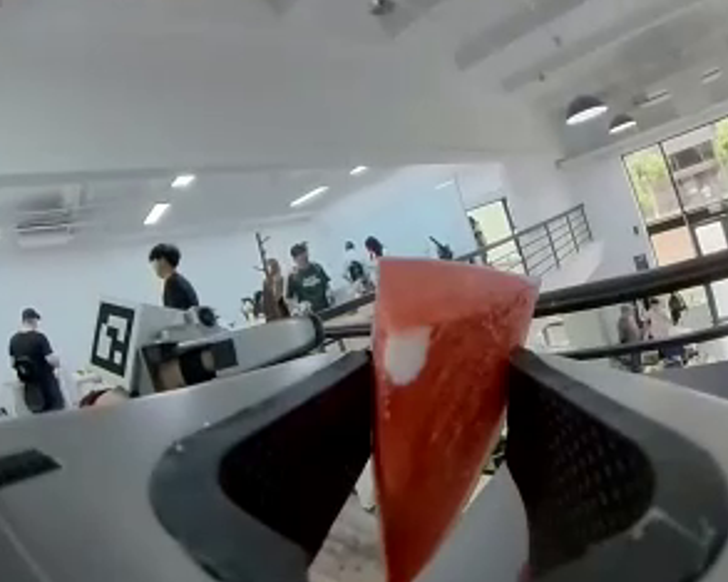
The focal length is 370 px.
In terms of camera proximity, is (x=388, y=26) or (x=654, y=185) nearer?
(x=388, y=26)

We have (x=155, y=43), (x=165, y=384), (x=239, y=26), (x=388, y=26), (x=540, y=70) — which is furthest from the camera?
(x=540, y=70)

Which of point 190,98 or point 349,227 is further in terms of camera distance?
point 349,227

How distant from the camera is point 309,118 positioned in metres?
3.158

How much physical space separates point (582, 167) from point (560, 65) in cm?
251.5

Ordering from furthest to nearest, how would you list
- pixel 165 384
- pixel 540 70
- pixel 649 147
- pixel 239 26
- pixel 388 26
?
pixel 649 147 → pixel 540 70 → pixel 388 26 → pixel 239 26 → pixel 165 384

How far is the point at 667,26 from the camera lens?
138.01 inches

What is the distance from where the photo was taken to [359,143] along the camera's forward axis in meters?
3.521

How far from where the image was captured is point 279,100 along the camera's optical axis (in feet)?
9.690

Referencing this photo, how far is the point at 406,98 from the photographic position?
3.987 m

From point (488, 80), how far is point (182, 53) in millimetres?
4639

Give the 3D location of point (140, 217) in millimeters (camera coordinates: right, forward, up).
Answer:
(-3890, 6215, 1062)

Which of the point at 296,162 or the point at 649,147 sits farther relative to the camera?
the point at 649,147

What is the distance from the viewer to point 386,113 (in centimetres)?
377.2

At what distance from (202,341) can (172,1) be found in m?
3.270

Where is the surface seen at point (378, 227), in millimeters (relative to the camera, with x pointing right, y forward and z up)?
(248, 6668, 1106)

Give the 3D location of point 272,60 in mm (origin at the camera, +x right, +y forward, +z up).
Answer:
(-887, 2902, 1941)

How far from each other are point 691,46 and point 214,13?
7.324 metres

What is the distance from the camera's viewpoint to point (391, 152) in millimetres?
3782

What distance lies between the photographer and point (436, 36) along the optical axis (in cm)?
392.2

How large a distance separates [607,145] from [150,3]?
24.016 feet

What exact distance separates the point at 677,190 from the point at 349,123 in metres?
6.657

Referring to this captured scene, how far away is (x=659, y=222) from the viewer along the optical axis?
5.946 metres
